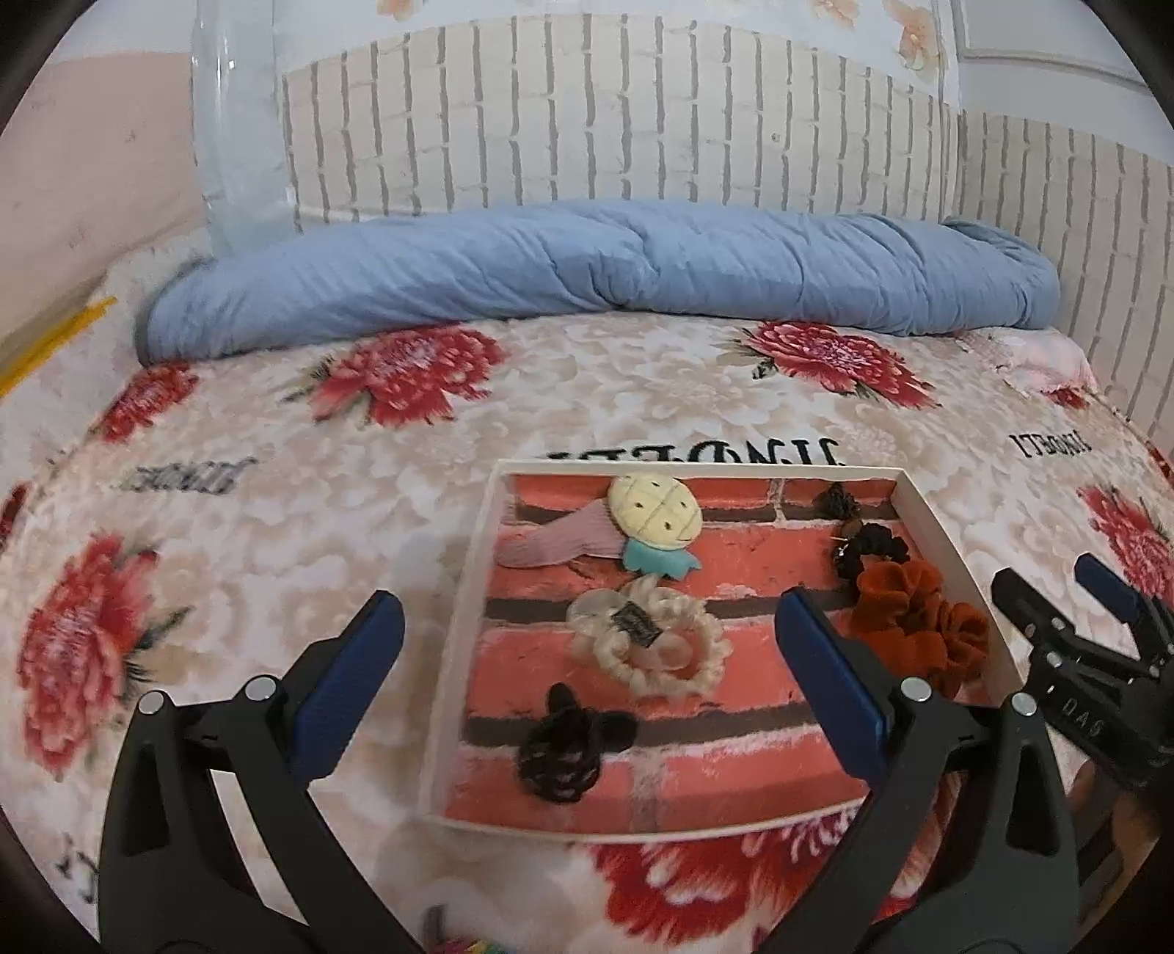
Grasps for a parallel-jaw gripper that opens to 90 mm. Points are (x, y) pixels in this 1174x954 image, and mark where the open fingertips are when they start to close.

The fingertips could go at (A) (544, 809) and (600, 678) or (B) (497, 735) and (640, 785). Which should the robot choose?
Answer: B

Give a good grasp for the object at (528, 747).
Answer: [[500, 762], [661, 744]]

